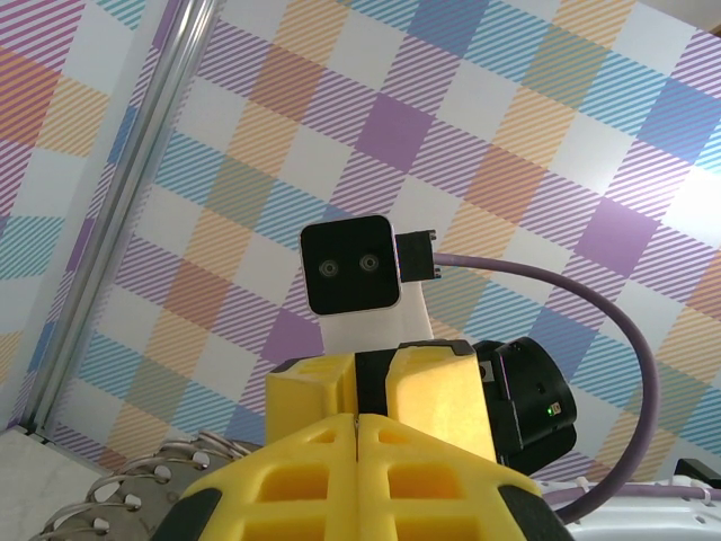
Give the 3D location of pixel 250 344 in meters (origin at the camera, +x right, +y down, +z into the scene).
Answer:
(-0.163, 0.114, 0.699)

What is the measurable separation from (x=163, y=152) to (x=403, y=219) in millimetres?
382

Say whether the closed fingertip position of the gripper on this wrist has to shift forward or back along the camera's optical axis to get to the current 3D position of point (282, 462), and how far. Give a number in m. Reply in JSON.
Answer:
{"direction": "back", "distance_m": 0.021}

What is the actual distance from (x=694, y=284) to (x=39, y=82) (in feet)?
2.85

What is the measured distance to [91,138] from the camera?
0.58m

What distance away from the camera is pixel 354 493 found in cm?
6.3

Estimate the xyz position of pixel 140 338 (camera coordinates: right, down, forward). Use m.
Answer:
(-0.348, 0.108, 0.716)

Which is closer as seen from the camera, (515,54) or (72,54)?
(72,54)

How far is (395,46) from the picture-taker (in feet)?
2.06

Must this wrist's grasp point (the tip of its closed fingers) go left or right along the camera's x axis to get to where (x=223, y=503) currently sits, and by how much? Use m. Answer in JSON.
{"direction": "left", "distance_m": 0.019}

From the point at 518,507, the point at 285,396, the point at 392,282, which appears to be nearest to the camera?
the point at 518,507

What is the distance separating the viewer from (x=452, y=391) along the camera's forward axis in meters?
0.11

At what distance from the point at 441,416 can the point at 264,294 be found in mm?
604

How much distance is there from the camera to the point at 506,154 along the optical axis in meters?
0.63

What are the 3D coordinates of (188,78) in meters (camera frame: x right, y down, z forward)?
(-0.248, -0.291, 0.659)

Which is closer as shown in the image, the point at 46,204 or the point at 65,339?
the point at 46,204

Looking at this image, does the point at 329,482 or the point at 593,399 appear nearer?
the point at 329,482

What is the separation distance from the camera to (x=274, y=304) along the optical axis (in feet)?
2.26

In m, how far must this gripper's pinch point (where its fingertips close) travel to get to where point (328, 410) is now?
0.01

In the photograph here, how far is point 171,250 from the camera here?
696 mm

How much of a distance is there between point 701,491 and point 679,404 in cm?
40.8

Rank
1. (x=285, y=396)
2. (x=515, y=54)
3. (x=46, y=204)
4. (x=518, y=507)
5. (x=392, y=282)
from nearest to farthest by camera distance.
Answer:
(x=518, y=507) → (x=285, y=396) → (x=392, y=282) → (x=46, y=204) → (x=515, y=54)

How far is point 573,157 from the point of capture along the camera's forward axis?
62.1cm

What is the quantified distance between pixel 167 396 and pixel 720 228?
86.8cm

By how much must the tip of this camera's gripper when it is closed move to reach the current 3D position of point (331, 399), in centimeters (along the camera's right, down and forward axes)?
(-0.6, -0.5, 1.2)

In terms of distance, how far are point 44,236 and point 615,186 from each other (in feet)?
2.58

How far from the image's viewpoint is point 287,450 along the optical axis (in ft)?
0.25
